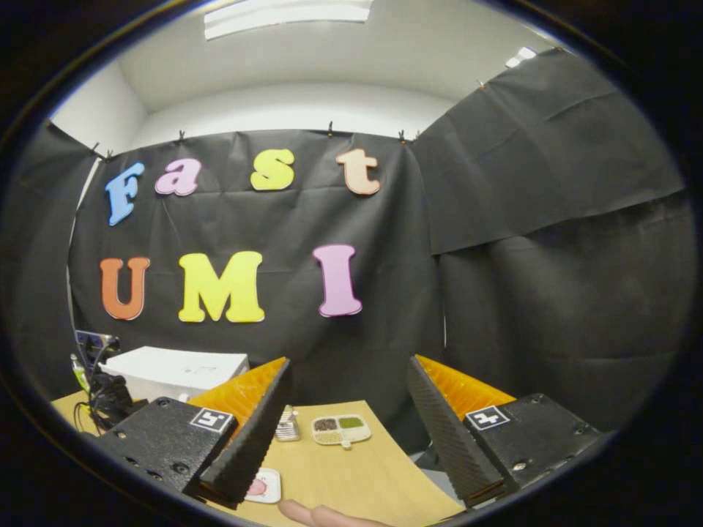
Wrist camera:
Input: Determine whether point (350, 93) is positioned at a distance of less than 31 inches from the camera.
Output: No
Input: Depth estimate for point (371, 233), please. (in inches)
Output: 37 inches
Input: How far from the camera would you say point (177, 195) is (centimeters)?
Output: 78 centimeters
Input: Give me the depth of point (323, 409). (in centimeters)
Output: 67 centimeters
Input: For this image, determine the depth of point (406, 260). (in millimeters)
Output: 984 millimeters
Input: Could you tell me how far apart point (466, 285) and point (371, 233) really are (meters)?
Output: 0.45 meters
